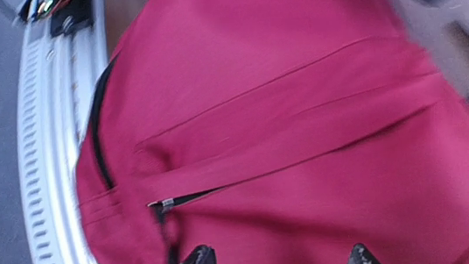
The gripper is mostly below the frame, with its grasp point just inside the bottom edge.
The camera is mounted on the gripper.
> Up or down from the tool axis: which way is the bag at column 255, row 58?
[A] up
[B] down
[A] up
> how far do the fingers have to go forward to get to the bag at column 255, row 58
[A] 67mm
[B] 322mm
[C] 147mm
[C] 147mm
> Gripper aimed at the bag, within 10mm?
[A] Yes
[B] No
[B] No
